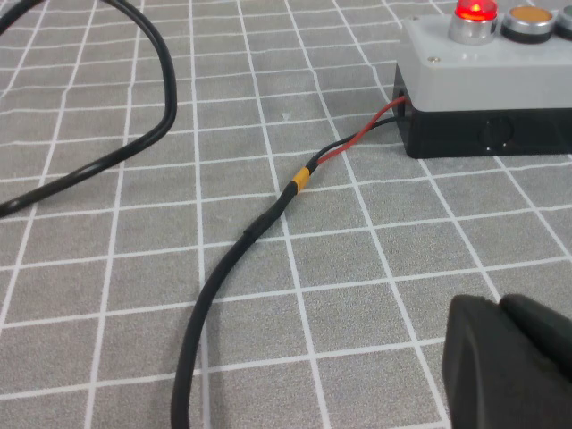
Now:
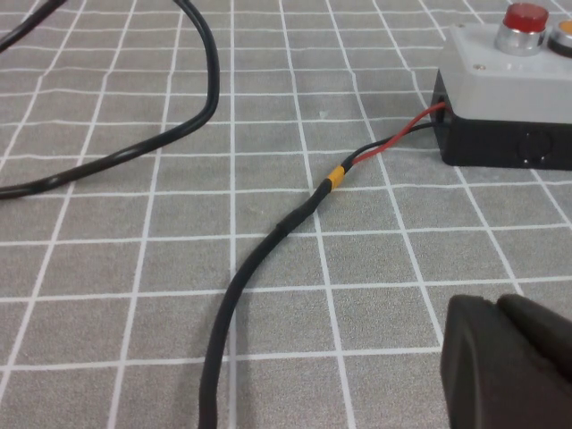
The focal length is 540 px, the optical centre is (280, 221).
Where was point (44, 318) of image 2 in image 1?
[11, 345]
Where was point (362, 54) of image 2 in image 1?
[323, 52]
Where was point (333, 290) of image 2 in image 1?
[304, 293]
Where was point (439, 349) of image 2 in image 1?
[412, 345]
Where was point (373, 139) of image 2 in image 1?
[337, 138]
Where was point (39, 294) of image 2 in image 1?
[6, 321]
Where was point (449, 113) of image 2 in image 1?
[409, 106]
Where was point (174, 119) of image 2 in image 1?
[136, 131]
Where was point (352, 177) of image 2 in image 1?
[318, 177]
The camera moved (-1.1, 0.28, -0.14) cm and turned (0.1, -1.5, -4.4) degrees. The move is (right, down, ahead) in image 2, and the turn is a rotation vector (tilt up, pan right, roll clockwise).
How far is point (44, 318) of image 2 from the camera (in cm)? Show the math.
In image 1: (11, 345)
Lens distortion: small
With the camera's turn undone = (11, 345) rotated by (-0.1, 1.5, 4.4) degrees = (20, 324)
Shift in x = 20 - 44 = -24 px
Pixels from centre = 20 - 280 = -260 px
Depth = (focal length · move right - pixels from centre · move ahead) / shift = (540 · (-1.1) - (-260) · (-0.14)) / (-24) = (-594 - 36.4) / (-24) = -630.4 / (-24) = 26.3 cm
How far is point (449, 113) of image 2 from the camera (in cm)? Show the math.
In image 1: (409, 106)
Lens distortion: small
With the camera's turn undone = (409, 106) rotated by (-0.1, 1.5, 4.4) degrees = (432, 117)
Shift in x = 432 - 449 = -17 px
Pixels from centre = 432 - 280 = 152 px
Depth = (focal length · move right - pixels from centre · move ahead) / shift = (540 · (-1.1) - 152 · (-0.14)) / (-17) = (-594 - (-21.28)) / (-17) = -572.72 / (-17) = 33.7 cm
